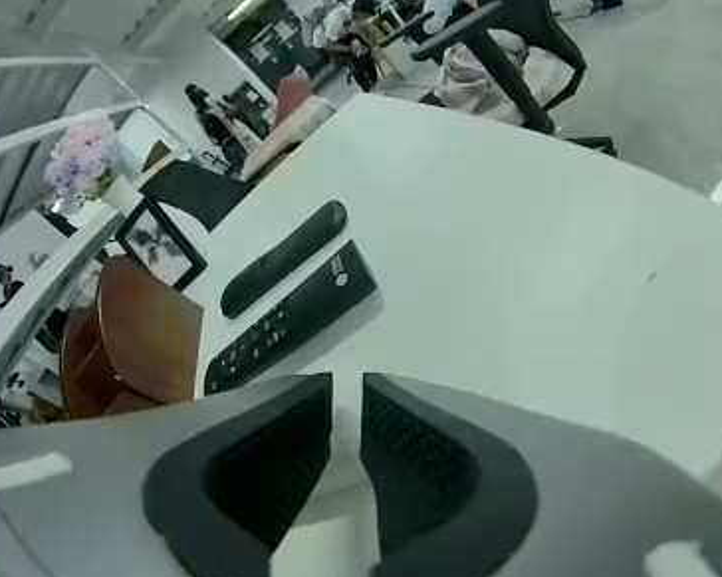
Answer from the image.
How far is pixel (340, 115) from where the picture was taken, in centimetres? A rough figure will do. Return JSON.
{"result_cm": 45}
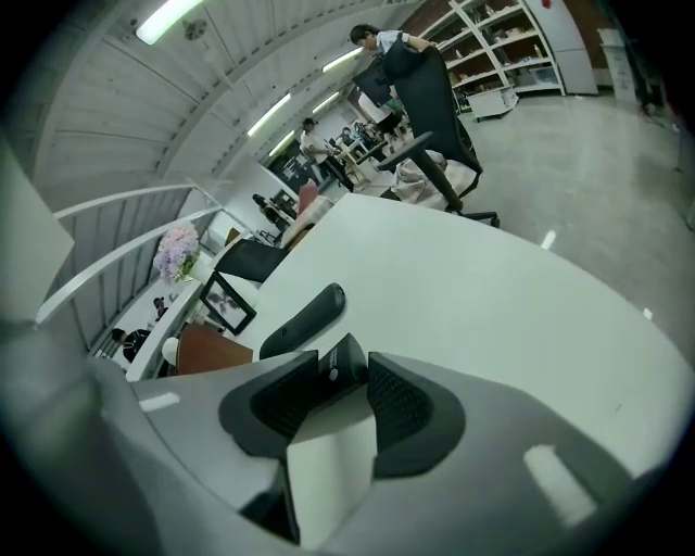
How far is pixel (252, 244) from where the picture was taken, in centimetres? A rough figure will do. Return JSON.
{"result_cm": 115}
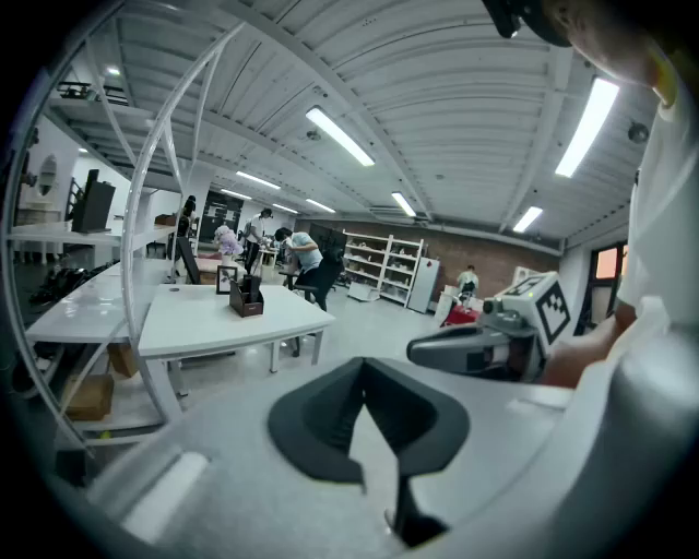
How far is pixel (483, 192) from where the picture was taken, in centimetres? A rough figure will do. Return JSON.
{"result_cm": 251}
